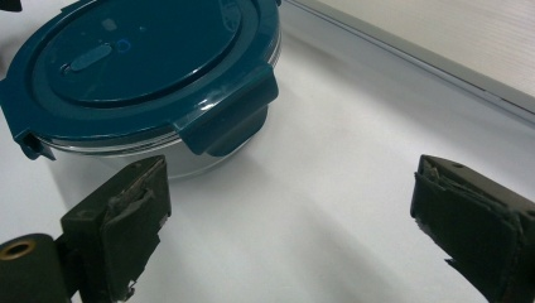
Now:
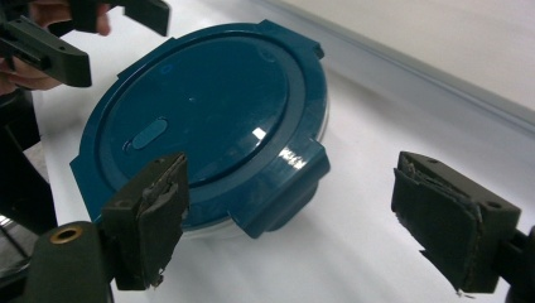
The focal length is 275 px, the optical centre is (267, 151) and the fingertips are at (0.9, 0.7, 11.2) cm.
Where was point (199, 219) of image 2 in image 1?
[134, 126]
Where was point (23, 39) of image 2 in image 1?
out of view
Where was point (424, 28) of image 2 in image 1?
out of view
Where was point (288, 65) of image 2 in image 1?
[244, 3]
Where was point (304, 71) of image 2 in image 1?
[260, 8]
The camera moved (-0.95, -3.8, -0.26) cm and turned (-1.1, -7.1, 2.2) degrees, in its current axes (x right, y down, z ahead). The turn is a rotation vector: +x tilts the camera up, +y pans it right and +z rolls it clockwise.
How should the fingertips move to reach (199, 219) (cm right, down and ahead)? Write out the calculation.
Same point in image 1: (134, 126)
Lens distortion: small
Without the rotation = (134, 126) rotated by (1.1, 7.1, -2.2) degrees = (173, 126)
Shift in y = 126 - 219 = -93 px
Pixels from centre = 126 - 151 = -25 px
Depth = (focal length · move down - pixels from centre · move ahead) / shift = (275 · (-3.8) - (-25) · (-0.26)) / (-93) = (-1045 - 6.5) / (-93) = -1051.5 / (-93) = 11.3 cm
Right of the camera = (x - centre x) · depth / focal length = (199 - 267) · 11.3 / 275 = -2.8 cm
Down from the camera = (y - centre y) · depth / focal length = (219 - 151) · 11.3 / 275 = 2.8 cm
Offset = (right, down, depth) - fingertips = (-2.8, 2.8, 11.3) - (0.9, 0.7, 11.2) = (-3.7, 2.1, 0.1) cm
Is that point where the fingertips would close? no
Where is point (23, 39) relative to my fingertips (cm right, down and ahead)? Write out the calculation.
Same point in image 1: out of view, so can't triangulate
Depth by eye ≈ 14.6 cm
Right of the camera = (x - centre x) · depth / focal length = (23 - 267) · 14.6 / 275 = -13.0 cm
Down from the camera = (y - centre y) · depth / focal length = (39 - 151) · 14.6 / 275 = -5.9 cm
Offset = (right, down, depth) - fingertips = (-13.0, -5.9, 14.6) - (0.9, 0.7, 11.2) = (-13.9, -6.6, 3.4) cm
Is that point where the fingertips would close? no
